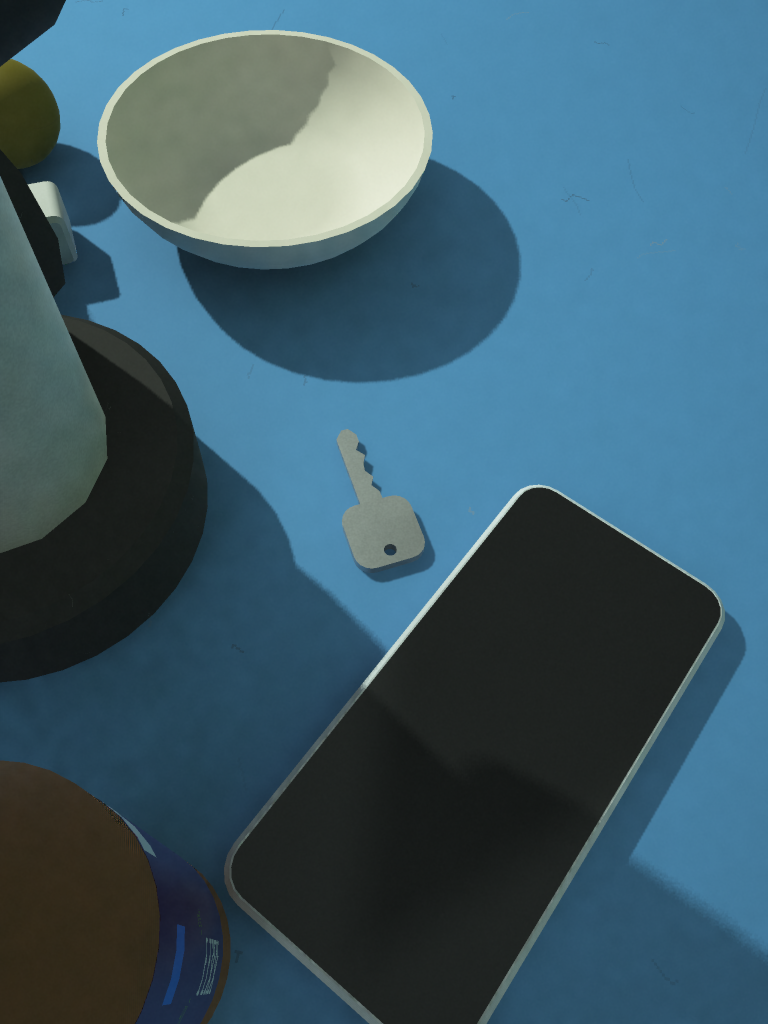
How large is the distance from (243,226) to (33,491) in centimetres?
16.1

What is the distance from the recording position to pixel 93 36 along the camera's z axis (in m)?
0.385

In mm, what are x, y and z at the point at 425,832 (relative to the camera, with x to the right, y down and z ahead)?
(11, 82, 213)

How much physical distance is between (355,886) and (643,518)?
0.472 feet

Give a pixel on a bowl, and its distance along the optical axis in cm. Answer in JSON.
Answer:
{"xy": [265, 147], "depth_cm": 34.6}

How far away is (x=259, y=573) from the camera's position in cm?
25.5

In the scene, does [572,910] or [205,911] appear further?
[572,910]

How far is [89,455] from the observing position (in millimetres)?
221

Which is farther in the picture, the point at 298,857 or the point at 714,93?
the point at 714,93

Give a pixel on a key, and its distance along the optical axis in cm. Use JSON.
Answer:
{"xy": [376, 517], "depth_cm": 26.2}

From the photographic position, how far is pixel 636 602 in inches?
9.69

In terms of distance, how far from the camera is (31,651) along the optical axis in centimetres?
21.8

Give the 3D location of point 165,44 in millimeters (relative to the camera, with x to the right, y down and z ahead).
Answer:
(-101, -216, 384)

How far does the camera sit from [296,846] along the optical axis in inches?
8.26

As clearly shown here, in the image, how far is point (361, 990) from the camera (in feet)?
0.640

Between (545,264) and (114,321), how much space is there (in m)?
0.165

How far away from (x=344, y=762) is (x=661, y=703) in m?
0.089

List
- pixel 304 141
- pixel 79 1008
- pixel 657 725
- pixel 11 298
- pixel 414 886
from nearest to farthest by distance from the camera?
1. pixel 79 1008
2. pixel 11 298
3. pixel 414 886
4. pixel 657 725
5. pixel 304 141

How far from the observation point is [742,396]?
29.6cm
